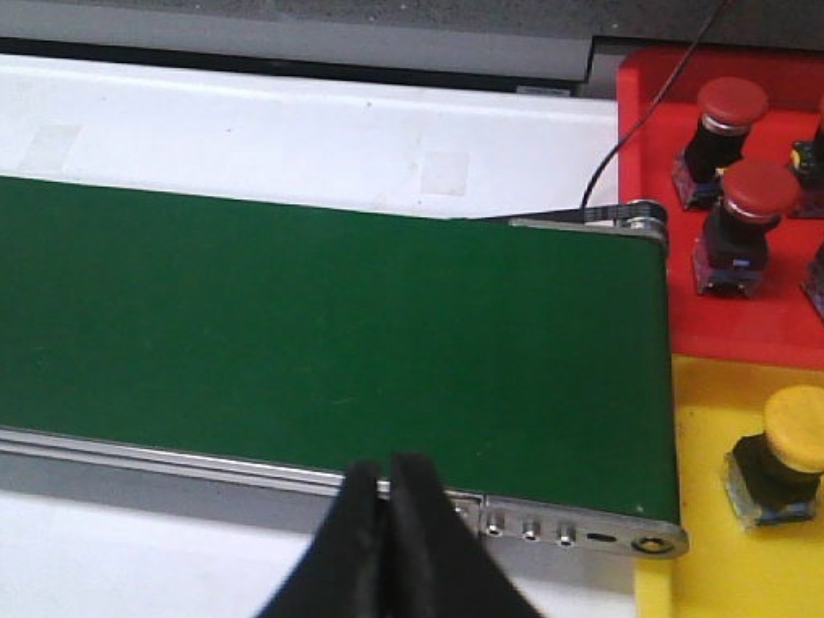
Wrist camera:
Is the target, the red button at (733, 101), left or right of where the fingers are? right
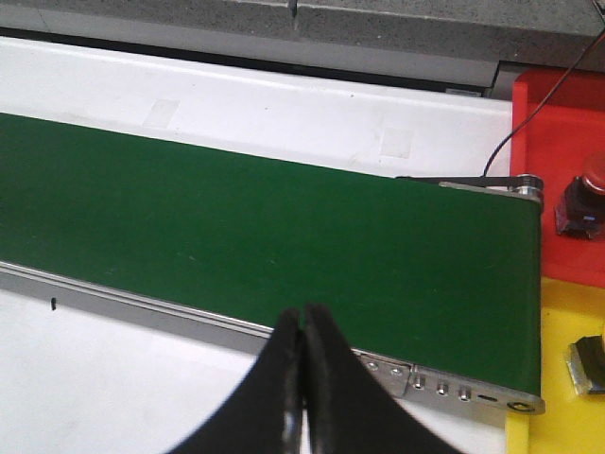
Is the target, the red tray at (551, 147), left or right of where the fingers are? right
